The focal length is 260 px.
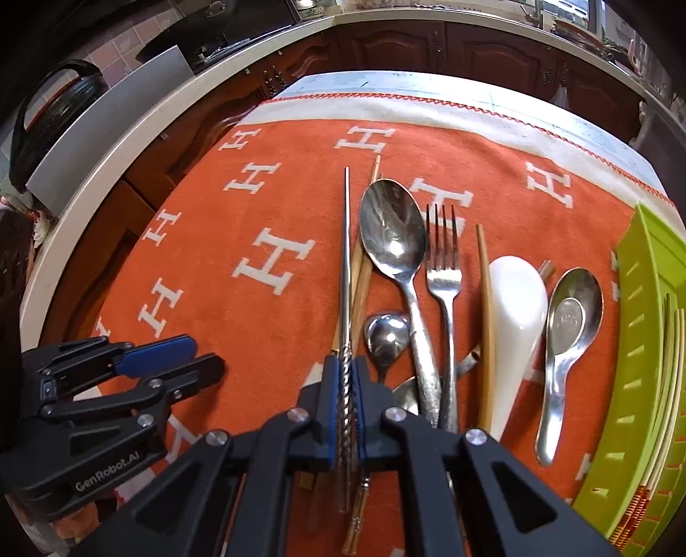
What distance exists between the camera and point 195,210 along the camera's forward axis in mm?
228

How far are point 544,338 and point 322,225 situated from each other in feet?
0.531

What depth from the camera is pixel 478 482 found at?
4.9 cm

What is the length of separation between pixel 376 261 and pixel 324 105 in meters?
0.259

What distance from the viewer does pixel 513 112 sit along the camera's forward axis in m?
0.214

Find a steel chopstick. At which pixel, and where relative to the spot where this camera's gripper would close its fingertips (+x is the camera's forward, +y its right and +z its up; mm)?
(345, 274), offset (21, 0, 48)

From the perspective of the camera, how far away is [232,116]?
1.302 feet

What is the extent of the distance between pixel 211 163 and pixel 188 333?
0.737 feet

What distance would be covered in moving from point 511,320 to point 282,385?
12.5 centimetres

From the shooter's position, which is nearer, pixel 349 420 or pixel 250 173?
pixel 349 420

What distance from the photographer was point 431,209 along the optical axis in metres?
0.166

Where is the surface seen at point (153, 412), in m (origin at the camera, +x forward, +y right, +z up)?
(0.081, -0.081, -0.050)

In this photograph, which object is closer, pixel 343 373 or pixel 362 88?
pixel 343 373

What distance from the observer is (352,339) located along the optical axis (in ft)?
0.459

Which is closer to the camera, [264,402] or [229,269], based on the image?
[264,402]

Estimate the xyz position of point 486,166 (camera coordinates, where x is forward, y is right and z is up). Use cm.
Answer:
(17.6, 11.9, 10.8)

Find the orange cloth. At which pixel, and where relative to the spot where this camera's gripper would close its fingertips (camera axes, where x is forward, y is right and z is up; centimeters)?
(275,206), offset (7.1, -5.7, 10.9)

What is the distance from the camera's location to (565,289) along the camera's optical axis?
0.115 metres

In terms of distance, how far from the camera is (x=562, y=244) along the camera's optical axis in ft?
0.442
